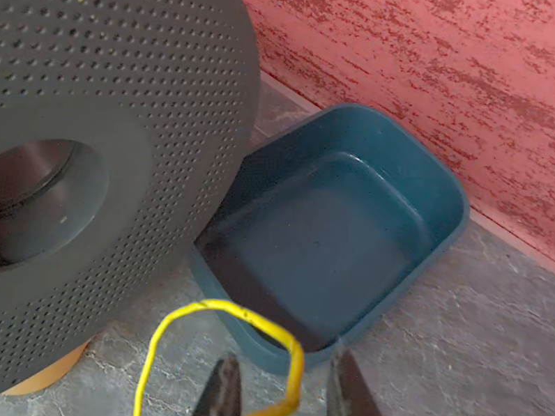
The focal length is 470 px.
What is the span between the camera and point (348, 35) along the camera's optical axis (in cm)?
49.4

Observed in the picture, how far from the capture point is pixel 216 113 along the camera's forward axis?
0.646 ft

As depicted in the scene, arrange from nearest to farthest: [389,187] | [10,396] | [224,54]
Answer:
[224,54], [10,396], [389,187]

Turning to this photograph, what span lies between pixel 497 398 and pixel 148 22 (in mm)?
397

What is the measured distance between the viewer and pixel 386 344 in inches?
16.49

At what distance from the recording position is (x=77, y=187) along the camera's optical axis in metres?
0.181

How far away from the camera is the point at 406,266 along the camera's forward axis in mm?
456

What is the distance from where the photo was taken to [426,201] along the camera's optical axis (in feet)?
1.557

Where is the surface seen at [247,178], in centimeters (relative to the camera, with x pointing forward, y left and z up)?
(43.3, 2.8, 2.8)

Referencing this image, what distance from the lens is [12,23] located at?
11.3 cm

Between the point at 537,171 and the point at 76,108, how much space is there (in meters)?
0.451

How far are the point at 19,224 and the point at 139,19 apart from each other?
0.089 meters

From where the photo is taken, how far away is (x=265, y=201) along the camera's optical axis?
466mm

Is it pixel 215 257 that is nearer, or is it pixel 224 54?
pixel 224 54

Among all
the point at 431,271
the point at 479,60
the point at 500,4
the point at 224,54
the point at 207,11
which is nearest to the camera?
the point at 207,11

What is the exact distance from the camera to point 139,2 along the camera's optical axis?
5.25 inches

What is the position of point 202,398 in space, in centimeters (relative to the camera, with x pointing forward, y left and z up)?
(8.8, 1.3, -2.9)

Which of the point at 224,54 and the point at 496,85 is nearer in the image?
the point at 224,54

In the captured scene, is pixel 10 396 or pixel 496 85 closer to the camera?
pixel 10 396

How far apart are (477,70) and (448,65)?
28 mm

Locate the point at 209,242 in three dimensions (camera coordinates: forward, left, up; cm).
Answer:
(43.2, 6.1, -2.5)

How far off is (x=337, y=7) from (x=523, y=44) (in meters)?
0.187

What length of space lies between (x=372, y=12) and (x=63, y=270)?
1.257ft
